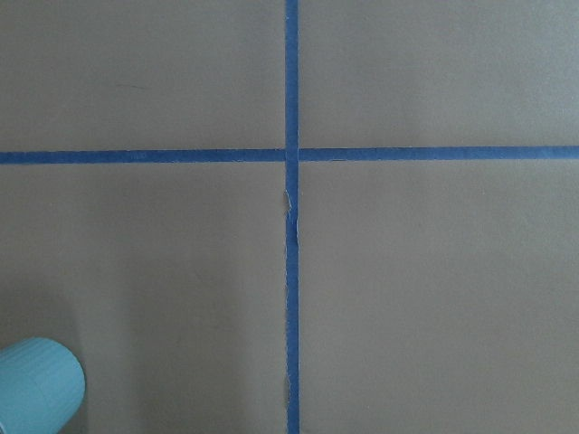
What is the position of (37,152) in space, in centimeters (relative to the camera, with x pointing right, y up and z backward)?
(-20.2, 5.1, -33.3)

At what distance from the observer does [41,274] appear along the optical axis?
1.112ft

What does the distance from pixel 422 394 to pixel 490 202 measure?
16.6cm

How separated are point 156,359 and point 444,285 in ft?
0.79

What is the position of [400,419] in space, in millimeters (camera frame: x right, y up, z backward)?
(90, -168, -344)

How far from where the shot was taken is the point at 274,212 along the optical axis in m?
0.34

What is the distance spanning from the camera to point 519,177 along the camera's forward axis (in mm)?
333

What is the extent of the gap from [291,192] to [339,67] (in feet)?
0.34

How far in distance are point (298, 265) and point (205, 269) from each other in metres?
0.07

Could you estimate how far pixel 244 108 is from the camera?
1.084 ft

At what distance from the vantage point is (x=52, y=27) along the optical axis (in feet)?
1.07

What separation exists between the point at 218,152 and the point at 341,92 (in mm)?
108

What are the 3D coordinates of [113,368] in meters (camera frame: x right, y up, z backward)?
(-0.145, -0.126, -0.343)

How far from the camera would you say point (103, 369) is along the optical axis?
34.4 centimetres

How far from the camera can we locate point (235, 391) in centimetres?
34.4

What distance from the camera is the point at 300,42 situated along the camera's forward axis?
32.8 centimetres

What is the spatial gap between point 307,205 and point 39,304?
0.23 meters

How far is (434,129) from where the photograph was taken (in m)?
0.33
